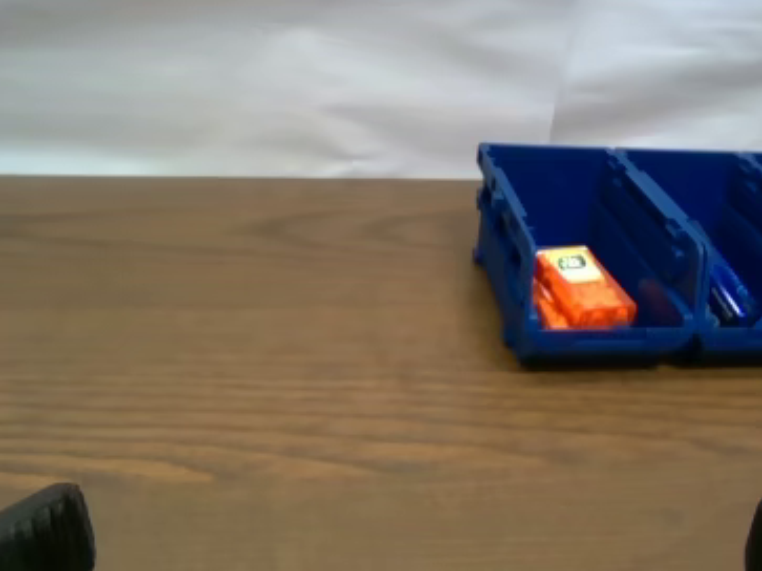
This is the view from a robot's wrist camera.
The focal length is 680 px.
- How far are the gripper fingertips from the orange box at (590, 299)?
1. 12 inches
2. 23 inches
- 1. 12 inches
